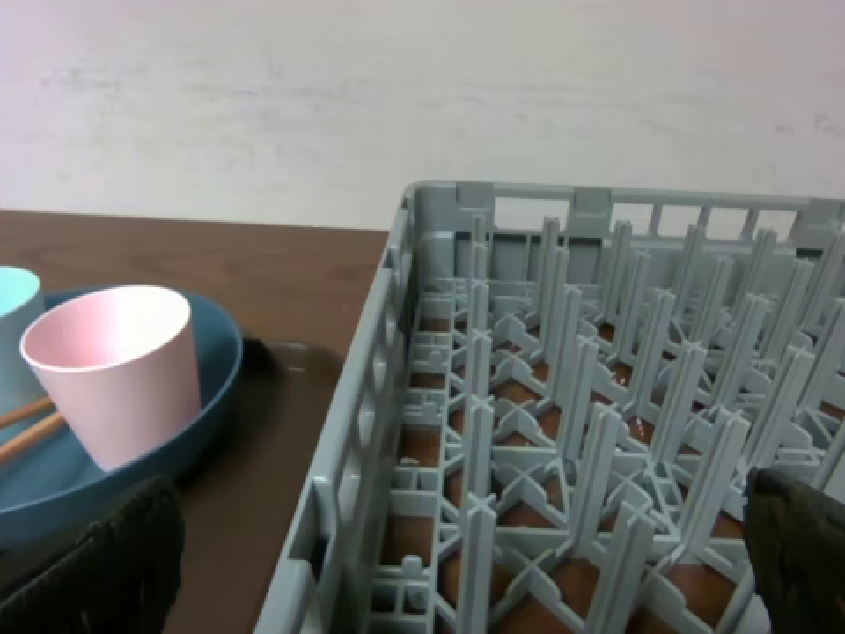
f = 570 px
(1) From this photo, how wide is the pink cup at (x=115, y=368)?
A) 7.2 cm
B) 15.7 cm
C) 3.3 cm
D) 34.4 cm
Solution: A
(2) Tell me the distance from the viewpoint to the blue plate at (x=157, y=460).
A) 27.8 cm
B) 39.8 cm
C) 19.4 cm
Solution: A
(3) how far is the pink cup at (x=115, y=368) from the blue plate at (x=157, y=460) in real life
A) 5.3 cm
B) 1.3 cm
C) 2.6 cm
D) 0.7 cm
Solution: A
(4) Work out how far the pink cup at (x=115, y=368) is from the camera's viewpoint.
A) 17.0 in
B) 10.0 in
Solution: B
